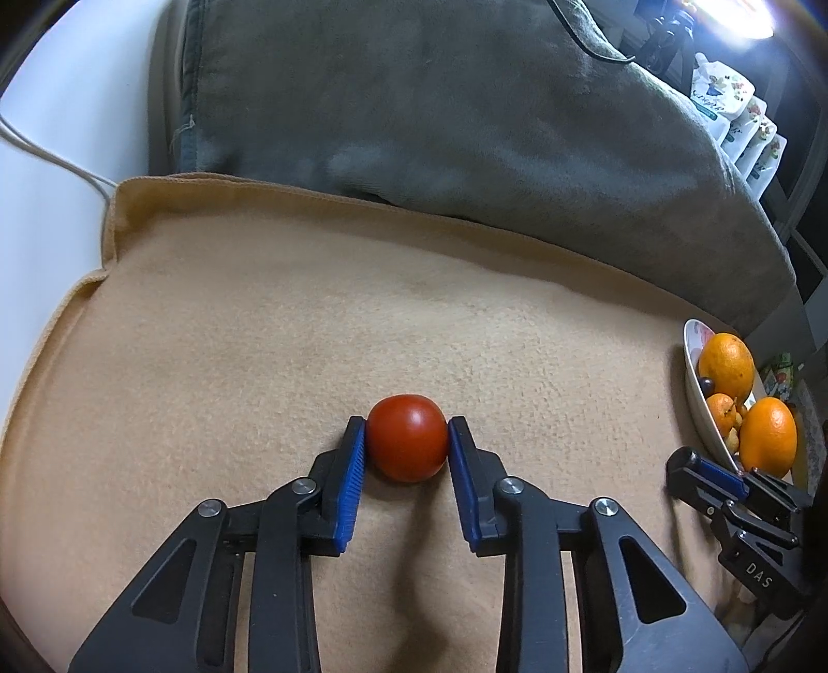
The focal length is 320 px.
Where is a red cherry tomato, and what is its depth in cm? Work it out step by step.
Location: (407, 430)
Edge pixels: (407, 394), (407, 482)
Size in pixels = 482 - 394 = 88 px
True size ≈ 3.1 cm
Depth = focal length * true size / size in pixels = 320 * 3.1 / 88 = 11.3 cm
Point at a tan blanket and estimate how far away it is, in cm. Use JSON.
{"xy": [246, 316], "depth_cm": 13.7}
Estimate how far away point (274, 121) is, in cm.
15.2
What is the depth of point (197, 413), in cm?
10.5
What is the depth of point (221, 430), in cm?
10.4
